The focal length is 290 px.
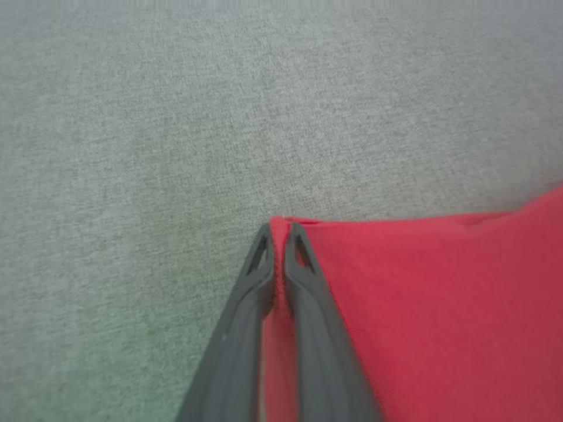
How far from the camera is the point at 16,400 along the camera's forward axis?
0.080 m

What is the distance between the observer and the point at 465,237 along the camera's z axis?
113 mm

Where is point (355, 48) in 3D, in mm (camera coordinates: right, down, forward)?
(38, -85, 150)

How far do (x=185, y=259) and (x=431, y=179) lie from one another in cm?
10.5

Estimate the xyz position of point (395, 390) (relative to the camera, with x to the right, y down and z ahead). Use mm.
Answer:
(39, 61, 93)

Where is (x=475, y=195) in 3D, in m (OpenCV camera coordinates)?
(0.083, -0.007, 0.121)

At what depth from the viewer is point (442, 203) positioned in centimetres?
11.8

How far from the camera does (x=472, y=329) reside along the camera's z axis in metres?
0.102

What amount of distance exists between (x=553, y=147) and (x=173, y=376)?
0.636 feet

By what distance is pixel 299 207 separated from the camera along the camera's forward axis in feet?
0.365

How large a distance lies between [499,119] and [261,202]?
125 millimetres

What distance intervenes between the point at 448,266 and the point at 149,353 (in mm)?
113

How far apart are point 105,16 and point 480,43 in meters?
0.210

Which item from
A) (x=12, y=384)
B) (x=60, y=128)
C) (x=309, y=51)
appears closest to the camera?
(x=12, y=384)

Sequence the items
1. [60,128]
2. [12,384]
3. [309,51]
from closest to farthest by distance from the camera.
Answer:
[12,384], [60,128], [309,51]

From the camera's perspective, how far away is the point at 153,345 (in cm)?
9.0

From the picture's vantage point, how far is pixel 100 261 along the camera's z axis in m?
0.098

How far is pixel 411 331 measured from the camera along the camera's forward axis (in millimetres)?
100

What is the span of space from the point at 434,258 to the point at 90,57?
0.182 metres

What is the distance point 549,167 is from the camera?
0.429 ft

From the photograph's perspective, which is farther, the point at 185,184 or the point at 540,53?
the point at 540,53

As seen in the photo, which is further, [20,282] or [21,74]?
[21,74]

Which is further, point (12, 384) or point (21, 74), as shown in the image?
point (21, 74)
